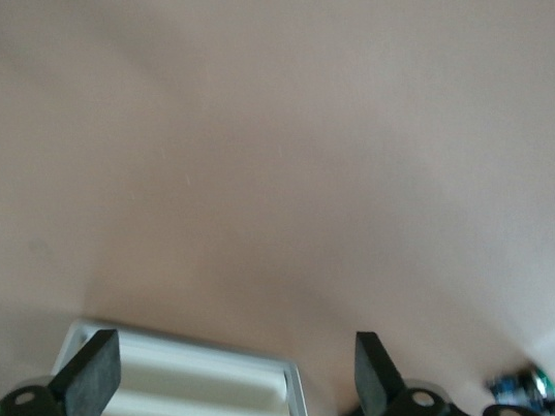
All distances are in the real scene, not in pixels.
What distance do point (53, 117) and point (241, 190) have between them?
18.7 cm

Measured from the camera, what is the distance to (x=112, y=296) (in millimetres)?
458

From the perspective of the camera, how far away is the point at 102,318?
1.553 ft

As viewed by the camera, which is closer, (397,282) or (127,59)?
(127,59)

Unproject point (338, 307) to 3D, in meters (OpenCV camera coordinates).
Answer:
(0.074, 0.121, 0.495)

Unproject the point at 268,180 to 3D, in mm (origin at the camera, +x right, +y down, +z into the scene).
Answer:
(-10, -28, 403)

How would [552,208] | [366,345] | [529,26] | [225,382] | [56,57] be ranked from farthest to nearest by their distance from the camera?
[225,382] → [552,208] → [529,26] → [56,57] → [366,345]

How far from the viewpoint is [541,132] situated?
15.87 inches

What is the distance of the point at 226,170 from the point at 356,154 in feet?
0.421

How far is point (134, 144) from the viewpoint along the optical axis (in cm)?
37.2

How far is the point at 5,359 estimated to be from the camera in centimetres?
49.3

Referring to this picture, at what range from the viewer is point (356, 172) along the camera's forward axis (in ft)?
1.337

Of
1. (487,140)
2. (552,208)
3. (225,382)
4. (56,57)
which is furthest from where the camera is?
(225,382)

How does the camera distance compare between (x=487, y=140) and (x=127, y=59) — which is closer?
(x=127, y=59)

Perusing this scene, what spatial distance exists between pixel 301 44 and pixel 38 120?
245 mm

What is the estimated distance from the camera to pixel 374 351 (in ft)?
0.441

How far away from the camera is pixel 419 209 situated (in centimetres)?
43.5

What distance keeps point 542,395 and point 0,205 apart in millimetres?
719

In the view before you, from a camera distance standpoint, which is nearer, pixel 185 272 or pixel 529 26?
pixel 529 26

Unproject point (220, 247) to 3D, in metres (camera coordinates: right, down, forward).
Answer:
(-0.063, 0.043, 0.438)

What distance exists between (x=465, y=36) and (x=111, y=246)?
400mm

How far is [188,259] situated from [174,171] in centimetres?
10.6

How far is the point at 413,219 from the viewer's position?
441 mm
